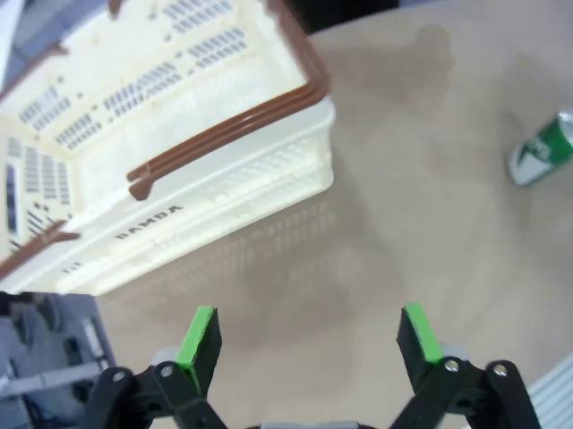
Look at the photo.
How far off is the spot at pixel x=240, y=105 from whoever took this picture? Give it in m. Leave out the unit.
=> 0.432
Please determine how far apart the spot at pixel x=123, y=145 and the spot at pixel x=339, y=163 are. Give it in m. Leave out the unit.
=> 0.329
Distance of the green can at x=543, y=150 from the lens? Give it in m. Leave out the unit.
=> 0.270
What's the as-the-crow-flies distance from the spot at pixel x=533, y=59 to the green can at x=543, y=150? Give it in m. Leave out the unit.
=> 0.256
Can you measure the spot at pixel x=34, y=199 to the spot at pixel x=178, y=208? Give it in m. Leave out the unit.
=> 0.255
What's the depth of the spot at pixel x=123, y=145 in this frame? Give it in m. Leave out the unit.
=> 0.454
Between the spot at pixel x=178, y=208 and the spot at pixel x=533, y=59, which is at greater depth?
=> spot at pixel x=533, y=59
